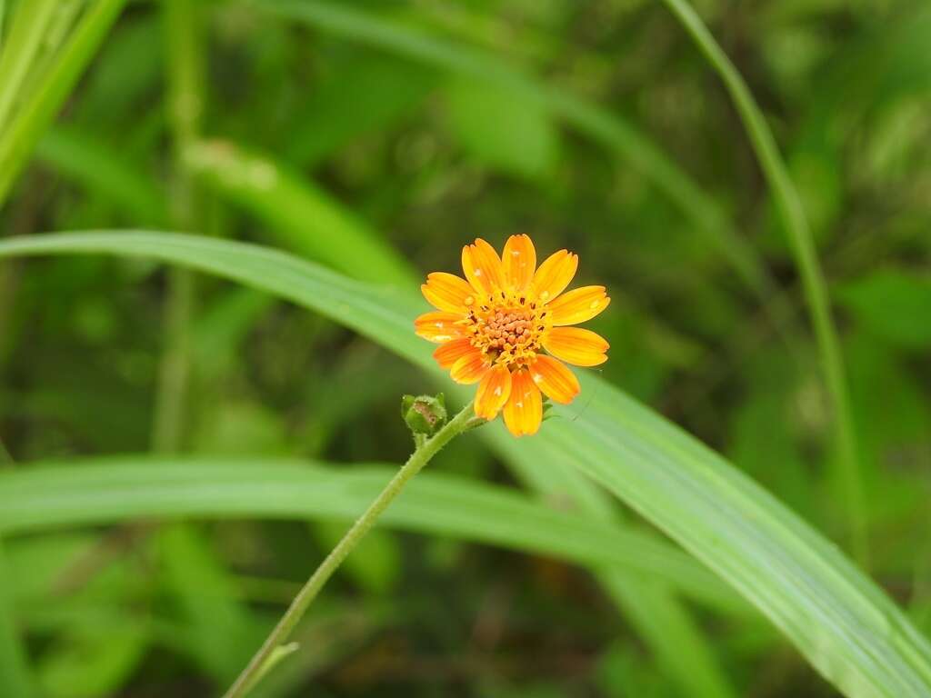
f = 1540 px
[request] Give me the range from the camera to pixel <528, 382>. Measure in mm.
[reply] 234 mm
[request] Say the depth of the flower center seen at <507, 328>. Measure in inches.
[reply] 9.5 in
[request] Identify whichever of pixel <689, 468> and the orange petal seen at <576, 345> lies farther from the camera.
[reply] Pixel <689, 468>
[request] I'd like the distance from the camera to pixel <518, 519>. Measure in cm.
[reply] 35.1 cm
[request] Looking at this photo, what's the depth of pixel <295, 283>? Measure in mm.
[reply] 276 mm
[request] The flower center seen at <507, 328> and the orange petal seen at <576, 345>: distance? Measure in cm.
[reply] 1.1 cm
